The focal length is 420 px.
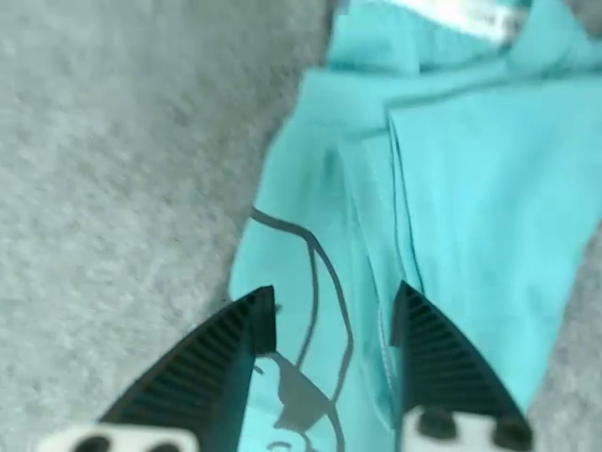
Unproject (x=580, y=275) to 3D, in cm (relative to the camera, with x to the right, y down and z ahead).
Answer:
(11.2, 1.9, 17.0)

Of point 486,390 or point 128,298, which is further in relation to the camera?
point 128,298

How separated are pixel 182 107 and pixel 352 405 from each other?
148 mm

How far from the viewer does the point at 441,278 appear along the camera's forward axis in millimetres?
153

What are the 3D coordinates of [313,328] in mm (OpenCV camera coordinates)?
(6, 43, 182)

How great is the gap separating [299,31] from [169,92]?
0.061m

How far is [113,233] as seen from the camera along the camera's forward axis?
19.8 centimetres

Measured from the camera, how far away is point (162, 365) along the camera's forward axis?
94 millimetres

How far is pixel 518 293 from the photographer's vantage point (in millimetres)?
158

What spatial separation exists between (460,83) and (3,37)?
7.83 inches

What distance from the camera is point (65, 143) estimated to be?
7.68 inches

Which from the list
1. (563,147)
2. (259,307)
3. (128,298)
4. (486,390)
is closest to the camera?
(486,390)

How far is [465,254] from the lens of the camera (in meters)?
0.154

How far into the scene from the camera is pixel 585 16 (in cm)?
15.7

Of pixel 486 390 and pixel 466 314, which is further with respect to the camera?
pixel 466 314

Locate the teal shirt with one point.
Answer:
(451, 188)

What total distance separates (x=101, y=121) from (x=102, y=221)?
0.148 ft

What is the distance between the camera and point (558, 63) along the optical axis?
0.470ft
